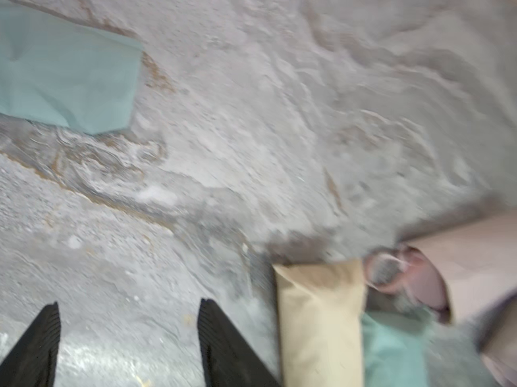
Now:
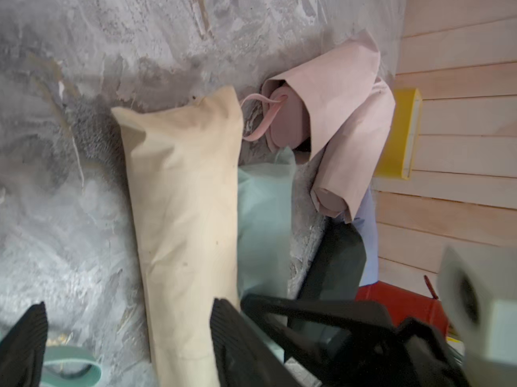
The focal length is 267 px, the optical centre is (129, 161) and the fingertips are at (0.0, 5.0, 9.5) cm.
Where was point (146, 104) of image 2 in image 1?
[292, 257]
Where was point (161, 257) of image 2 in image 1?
[299, 360]
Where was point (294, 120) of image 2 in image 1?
[431, 283]
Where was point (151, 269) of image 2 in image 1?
[291, 367]
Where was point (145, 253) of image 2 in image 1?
[288, 355]
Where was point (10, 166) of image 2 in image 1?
[218, 284]
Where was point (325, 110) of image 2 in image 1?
[469, 281]
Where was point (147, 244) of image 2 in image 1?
[290, 349]
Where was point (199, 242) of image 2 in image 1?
[327, 359]
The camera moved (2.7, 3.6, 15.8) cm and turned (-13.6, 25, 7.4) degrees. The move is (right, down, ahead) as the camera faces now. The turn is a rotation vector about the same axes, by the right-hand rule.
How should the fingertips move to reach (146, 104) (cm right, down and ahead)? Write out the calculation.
Same point in image 1: (292, 257)
Lens distortion: small, but non-square pixels can throw off triangulation
Depth ≈ 15.7 cm
Right of the camera ≈ 1.0 cm
Down from the camera ≈ -3.2 cm
From the fingertips = (right, down, depth) − fingertips = (1.0, -3.2, 15.7) − (0.0, 5.0, 9.5) = (1.0, -8.2, 6.2) cm
Between the fingers? no
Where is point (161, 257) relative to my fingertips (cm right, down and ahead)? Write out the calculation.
Same point in image 1: (299, 360)
Lens distortion: small, but non-square pixels can throw off triangulation
Depth ≈ 13.7 cm
Right of the camera ≈ 1.6 cm
Down from the camera ≈ 4.6 cm
From the fingertips = (right, down, depth) − fingertips = (1.6, 4.6, 13.7) − (0.0, 5.0, 9.5) = (1.6, -0.4, 4.2) cm
Between the fingers? no
